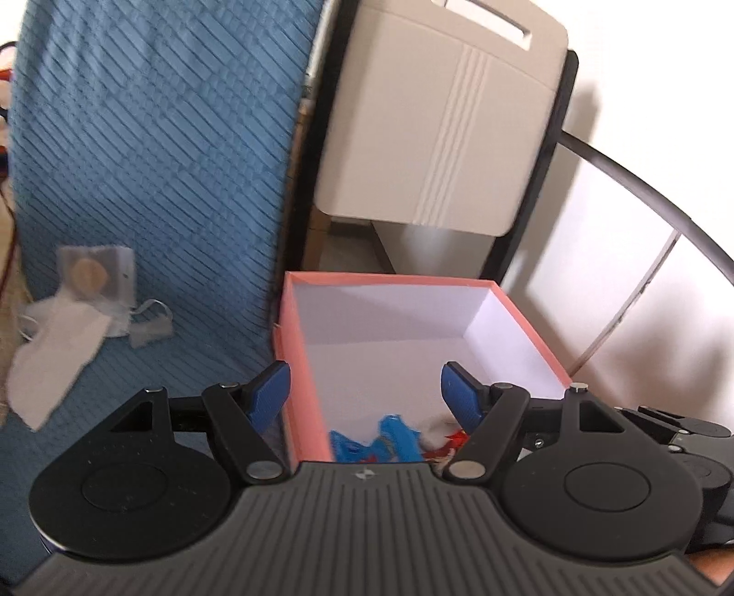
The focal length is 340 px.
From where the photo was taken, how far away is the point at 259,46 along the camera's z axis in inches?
9.72

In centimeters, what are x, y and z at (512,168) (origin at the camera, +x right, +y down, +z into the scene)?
(19.3, -16.0, 41.2)

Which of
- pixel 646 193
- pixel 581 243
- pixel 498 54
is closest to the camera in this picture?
pixel 498 54

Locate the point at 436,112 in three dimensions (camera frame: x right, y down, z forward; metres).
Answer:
(0.076, -0.196, 0.341)

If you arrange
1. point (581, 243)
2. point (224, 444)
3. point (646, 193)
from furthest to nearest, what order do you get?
point (581, 243) → point (646, 193) → point (224, 444)

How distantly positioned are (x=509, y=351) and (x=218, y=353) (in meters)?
0.389

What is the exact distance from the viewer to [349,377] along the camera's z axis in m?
0.429

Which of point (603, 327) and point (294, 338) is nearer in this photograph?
point (294, 338)

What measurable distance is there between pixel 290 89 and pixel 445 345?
415 millimetres

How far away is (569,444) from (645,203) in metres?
0.480

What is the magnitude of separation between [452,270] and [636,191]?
526mm

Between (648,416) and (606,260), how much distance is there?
0.345m

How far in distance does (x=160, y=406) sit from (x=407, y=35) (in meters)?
0.368

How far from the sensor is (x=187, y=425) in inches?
3.39

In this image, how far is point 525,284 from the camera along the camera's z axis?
0.607 metres

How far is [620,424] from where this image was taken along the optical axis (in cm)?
6.6

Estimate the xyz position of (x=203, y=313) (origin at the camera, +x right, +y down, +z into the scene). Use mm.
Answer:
(-211, 33, 404)

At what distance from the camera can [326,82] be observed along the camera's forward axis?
0.285m

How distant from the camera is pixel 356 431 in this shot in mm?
370

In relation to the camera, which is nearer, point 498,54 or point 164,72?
point 164,72

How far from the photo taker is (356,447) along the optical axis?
31.7 cm

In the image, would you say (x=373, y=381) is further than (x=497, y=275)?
No

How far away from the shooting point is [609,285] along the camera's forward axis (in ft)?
1.367
